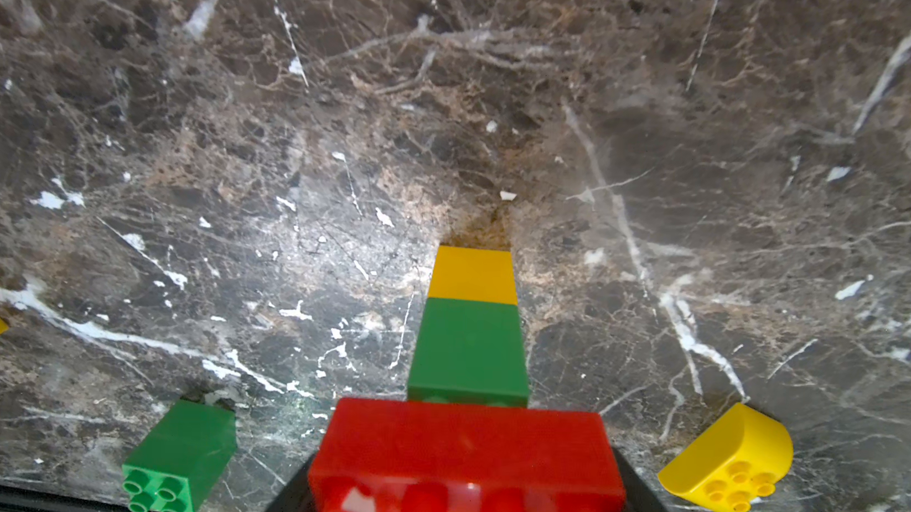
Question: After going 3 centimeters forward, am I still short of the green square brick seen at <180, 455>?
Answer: yes

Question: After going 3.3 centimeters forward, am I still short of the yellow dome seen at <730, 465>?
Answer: yes

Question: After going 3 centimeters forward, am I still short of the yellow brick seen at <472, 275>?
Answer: yes

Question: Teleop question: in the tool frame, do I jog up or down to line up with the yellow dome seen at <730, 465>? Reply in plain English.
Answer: In the tool frame, pointing straight at the yellow dome seen at <730, 465> requires the gripper to move down.

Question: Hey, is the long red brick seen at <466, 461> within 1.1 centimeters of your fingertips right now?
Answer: no

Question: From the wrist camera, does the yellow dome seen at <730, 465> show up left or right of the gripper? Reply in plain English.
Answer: The yellow dome seen at <730, 465> lies to the gripper's right.

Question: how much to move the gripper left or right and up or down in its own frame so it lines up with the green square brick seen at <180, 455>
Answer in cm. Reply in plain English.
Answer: The alignment correction needed for the green square brick seen at <180, 455> in the tool frame is 14 centimeters left and 8 centimeters down.

